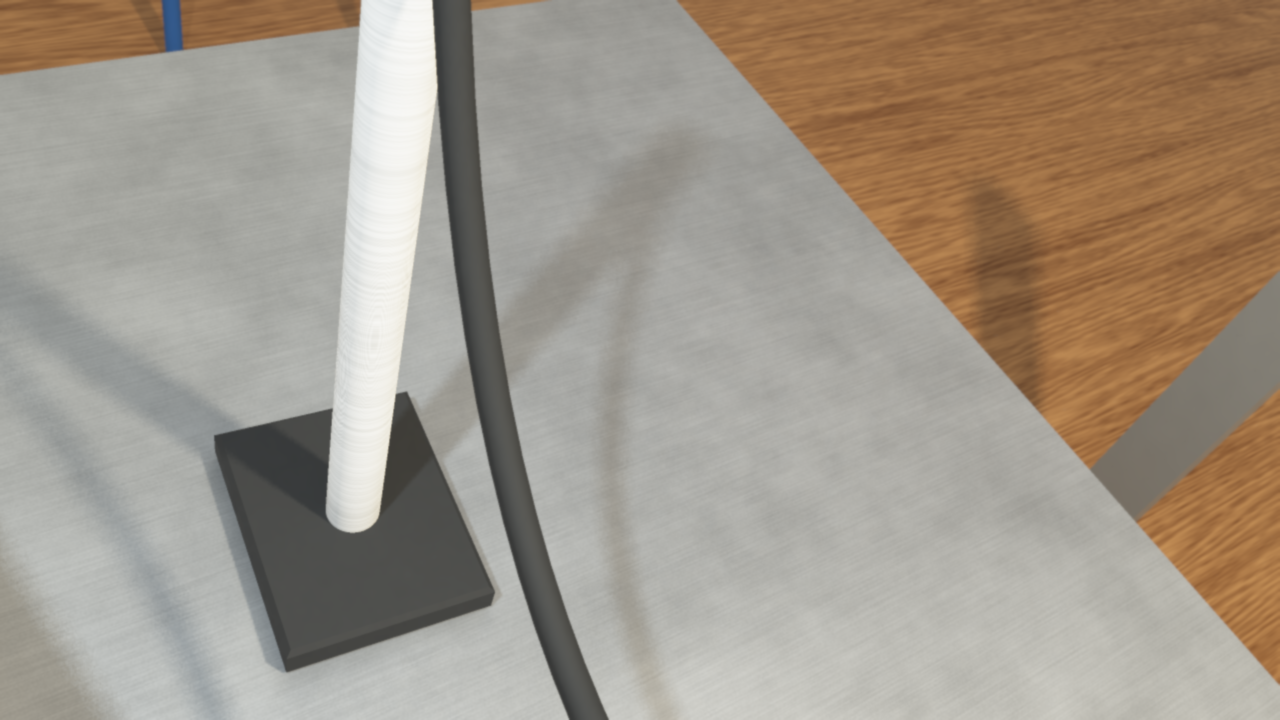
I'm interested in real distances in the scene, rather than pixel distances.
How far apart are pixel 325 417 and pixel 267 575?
0.238 ft

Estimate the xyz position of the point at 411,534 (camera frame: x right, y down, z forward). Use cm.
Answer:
(-8.6, 6.6, 43.7)

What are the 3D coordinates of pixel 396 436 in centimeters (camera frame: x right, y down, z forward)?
(-9.7, 3.1, 46.3)

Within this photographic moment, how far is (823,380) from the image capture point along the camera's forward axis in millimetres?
560

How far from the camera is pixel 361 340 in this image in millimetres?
348

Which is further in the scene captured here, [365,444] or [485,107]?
[485,107]

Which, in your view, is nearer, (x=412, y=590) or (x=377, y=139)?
(x=377, y=139)

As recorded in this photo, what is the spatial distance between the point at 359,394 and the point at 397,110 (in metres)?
0.12

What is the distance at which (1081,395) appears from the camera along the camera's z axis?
1.98 meters

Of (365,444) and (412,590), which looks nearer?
(365,444)

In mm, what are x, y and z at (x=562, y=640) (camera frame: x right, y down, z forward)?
(-18, 65, 266)

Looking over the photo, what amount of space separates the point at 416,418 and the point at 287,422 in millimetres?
50

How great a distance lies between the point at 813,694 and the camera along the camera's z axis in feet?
1.48

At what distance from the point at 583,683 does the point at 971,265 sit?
1.99 metres

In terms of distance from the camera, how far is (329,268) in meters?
0.53

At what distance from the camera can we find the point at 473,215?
260mm

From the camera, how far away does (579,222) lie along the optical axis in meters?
0.59

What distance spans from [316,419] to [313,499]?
0.122ft

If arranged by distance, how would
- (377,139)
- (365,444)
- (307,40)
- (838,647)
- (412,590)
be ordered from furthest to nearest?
(307,40) > (838,647) > (412,590) > (365,444) > (377,139)

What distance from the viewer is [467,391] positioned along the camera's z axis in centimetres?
50.4

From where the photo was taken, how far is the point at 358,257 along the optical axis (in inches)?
12.70

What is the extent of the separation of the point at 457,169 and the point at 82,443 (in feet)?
0.88

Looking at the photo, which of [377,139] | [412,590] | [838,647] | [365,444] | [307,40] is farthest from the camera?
[307,40]
